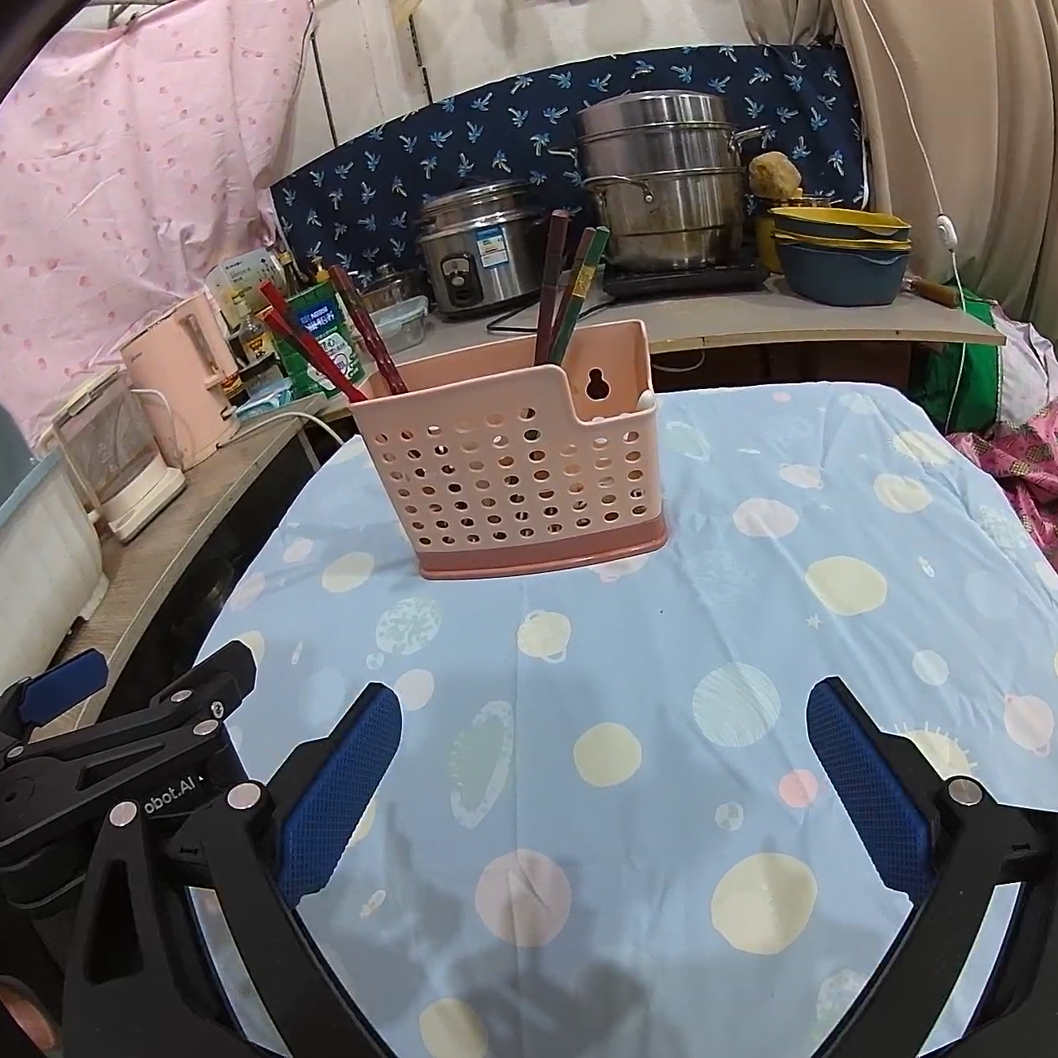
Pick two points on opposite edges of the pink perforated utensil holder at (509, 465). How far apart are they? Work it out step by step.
Physical span ≈ 15.9 cm
Opposite edges: (493, 342), (532, 571)
Span in pixels = √((532 − 493)² + (571 − 342)²) = 232 px
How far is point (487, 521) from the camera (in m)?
0.325
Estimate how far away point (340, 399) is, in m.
0.702
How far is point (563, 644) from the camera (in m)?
0.294
